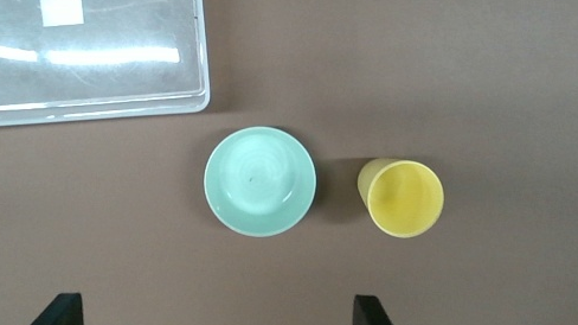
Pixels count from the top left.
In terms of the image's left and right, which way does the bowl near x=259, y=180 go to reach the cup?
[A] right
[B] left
[A] right
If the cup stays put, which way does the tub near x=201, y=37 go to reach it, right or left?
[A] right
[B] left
[A] right
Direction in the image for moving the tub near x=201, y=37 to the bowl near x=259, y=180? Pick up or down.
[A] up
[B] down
[B] down
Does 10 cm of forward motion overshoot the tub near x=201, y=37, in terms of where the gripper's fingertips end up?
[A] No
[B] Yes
[A] No
